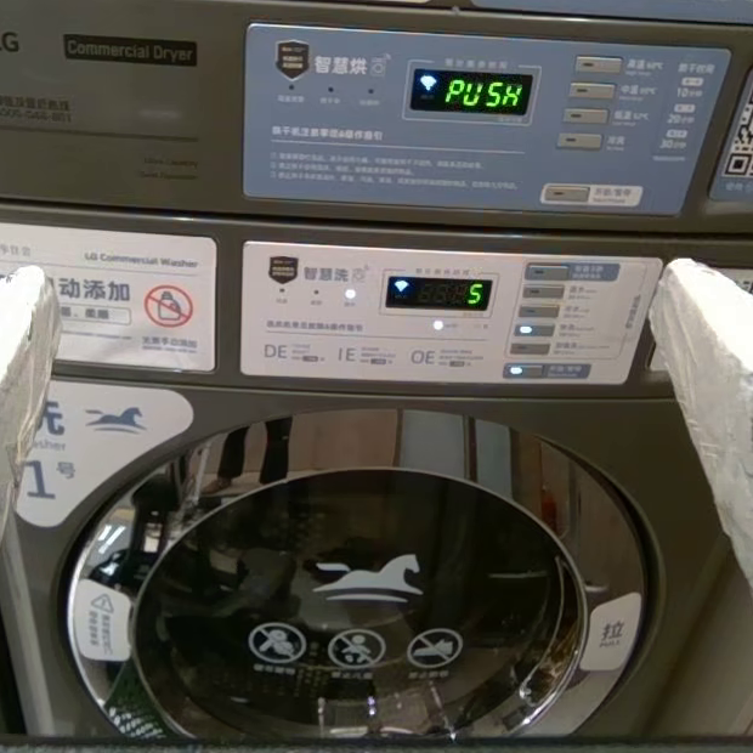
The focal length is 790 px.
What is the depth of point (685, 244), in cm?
51.6
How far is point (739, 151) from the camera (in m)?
0.486
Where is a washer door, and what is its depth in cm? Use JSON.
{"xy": [363, 596], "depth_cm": 70.4}
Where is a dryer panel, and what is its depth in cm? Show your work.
Position in the image: (485, 114)
Endpoints: (411, 223), (423, 10)
Size in the image = sqrt((423 - 411)**2 + (223 - 10)**2) = 213 px
True size ~ 12.6 cm
Distance = focal length * true size / size in the image = 790 * 12.6 / 213 = 46.7 cm
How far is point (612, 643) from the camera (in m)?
0.728
